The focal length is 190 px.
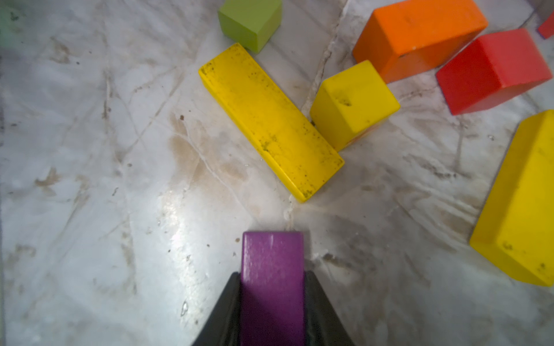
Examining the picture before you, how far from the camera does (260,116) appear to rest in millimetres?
104

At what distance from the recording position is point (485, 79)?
0.345 feet

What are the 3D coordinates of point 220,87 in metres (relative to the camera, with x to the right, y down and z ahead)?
(-0.029, -0.043, 0.107)

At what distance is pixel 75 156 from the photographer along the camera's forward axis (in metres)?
0.110

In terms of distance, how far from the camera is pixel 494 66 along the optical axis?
0.331ft

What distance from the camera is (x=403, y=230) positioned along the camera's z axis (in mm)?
108

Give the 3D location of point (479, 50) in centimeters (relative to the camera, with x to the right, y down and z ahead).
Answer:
(11.2, -6.1, 10.5)

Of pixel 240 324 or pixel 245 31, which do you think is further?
pixel 245 31

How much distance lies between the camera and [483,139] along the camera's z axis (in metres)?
0.124

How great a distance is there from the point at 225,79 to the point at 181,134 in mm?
39

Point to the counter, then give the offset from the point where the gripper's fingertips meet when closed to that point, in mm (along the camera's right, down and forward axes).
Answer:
(119, 180), offset (-86, -46, 13)

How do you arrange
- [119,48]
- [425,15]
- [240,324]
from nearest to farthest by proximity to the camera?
[240,324], [425,15], [119,48]

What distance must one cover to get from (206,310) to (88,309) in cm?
5.7

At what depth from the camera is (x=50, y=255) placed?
0.098m

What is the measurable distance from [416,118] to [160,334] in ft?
0.600

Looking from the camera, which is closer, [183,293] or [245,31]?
[183,293]

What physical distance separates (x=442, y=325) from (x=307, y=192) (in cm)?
9.4

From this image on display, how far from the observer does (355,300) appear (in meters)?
0.100
